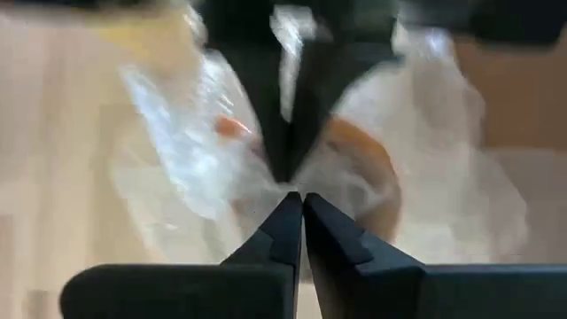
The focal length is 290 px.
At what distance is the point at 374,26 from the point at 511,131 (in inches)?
8.31

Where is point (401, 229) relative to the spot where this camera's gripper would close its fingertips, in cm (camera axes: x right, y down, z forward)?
(8.3, 3.5, 11.6)

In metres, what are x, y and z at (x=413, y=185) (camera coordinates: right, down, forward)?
(0.103, 0.020, 0.227)

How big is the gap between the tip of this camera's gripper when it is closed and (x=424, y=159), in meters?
0.157

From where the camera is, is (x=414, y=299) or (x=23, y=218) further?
(x=23, y=218)

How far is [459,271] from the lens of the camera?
35 millimetres

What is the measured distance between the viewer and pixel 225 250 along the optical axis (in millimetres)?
211

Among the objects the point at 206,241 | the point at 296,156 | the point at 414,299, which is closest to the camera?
the point at 414,299

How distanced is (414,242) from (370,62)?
17.7 cm

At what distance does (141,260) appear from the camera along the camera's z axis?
0.224 metres

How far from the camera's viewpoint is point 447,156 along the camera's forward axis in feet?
0.751

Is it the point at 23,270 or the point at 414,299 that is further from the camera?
the point at 23,270

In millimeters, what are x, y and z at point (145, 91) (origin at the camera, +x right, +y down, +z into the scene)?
(-112, -56, 231)

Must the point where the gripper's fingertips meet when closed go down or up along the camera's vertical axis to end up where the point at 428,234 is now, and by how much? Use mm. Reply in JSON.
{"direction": "down", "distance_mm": 40}

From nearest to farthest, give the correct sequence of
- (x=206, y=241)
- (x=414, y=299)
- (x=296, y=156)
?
(x=414, y=299) < (x=296, y=156) < (x=206, y=241)

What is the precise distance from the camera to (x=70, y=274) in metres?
0.224

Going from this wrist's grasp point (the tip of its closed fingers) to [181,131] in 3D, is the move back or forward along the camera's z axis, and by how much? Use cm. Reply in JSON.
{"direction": "forward", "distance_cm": 11.6}

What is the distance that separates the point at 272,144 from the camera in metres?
0.120

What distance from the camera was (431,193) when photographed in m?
0.227

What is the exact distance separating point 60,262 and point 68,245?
0.014 metres

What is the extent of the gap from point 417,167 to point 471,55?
10.5 centimetres

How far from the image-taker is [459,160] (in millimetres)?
229

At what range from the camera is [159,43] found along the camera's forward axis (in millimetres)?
233

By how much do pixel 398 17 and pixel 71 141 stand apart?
0.826 ft

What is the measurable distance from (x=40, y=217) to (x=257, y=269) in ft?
0.889

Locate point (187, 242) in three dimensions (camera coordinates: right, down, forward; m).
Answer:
(-0.074, 0.063, 0.220)
